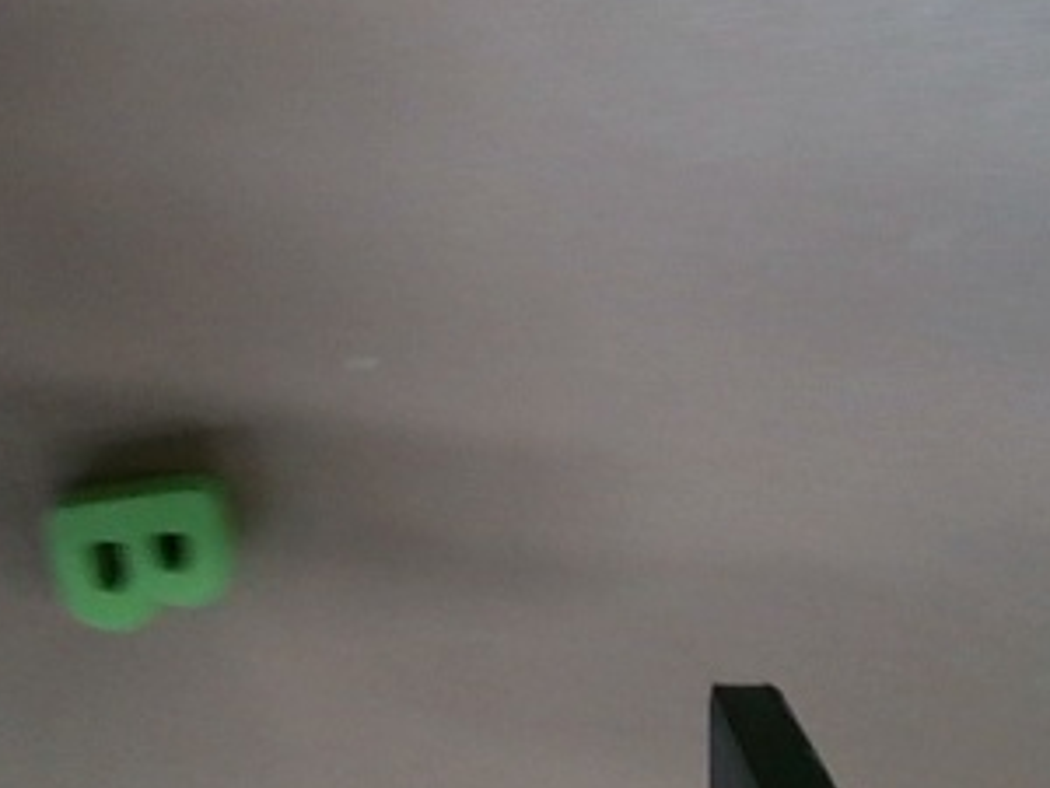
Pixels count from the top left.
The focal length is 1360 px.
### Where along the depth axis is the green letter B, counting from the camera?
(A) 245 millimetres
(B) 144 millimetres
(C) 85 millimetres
(A)

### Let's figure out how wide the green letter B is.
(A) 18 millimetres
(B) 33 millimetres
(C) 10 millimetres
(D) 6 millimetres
(B)

